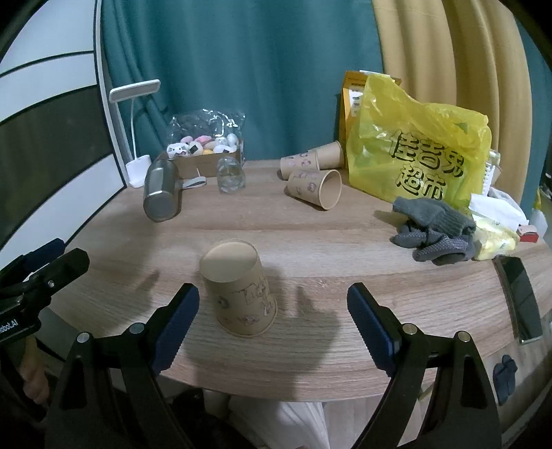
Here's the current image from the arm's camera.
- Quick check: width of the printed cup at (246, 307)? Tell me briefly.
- 5.0 cm
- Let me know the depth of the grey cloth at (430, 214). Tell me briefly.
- The grey cloth at (430, 214) sits about 25.7 cm away.
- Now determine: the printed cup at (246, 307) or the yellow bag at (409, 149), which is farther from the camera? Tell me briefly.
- That's the yellow bag.
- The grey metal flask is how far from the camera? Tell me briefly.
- Depth: 37.3 cm.
